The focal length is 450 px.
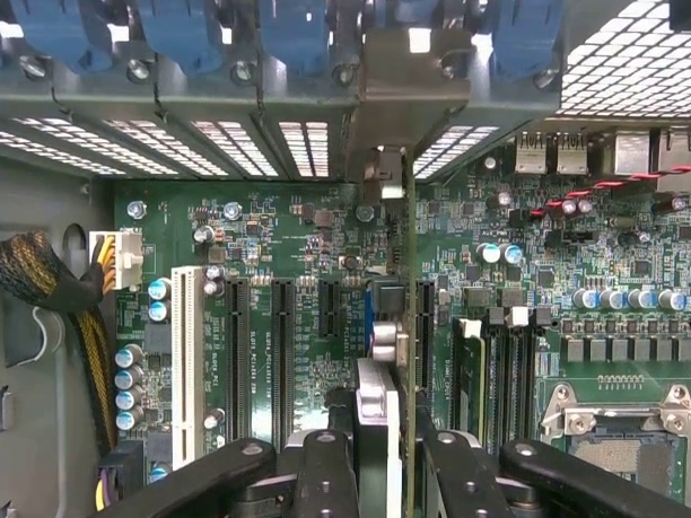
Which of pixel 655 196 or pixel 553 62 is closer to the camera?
pixel 553 62

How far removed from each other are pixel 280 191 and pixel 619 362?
0.575 feet

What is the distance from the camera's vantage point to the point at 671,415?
201 millimetres

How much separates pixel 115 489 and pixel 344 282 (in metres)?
0.125

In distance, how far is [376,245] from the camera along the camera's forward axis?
200 millimetres

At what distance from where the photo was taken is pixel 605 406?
0.204 m

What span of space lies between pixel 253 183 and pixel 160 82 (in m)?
0.109

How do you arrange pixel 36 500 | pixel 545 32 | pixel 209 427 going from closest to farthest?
pixel 545 32
pixel 36 500
pixel 209 427

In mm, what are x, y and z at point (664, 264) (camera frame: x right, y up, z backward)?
(149, -3, -204)

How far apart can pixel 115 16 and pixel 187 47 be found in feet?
0.057

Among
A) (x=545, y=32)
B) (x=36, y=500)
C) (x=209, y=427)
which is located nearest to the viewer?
(x=545, y=32)

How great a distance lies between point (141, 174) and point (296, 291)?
0.081 metres

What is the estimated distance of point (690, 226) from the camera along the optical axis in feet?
0.669

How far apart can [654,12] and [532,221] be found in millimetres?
116

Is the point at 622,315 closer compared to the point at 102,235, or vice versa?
the point at 102,235

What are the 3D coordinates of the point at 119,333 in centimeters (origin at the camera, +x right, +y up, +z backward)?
(-10.1, -3.3, -19.7)

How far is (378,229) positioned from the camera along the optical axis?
20.0 centimetres

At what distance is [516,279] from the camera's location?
20.2cm

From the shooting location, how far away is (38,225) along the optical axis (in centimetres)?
15.7

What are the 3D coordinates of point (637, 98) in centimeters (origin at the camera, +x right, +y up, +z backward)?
(9.7, 5.3, -14.5)

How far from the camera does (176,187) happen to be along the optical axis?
7.75 inches

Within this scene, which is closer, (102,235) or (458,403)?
(102,235)

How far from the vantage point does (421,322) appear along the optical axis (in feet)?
0.637
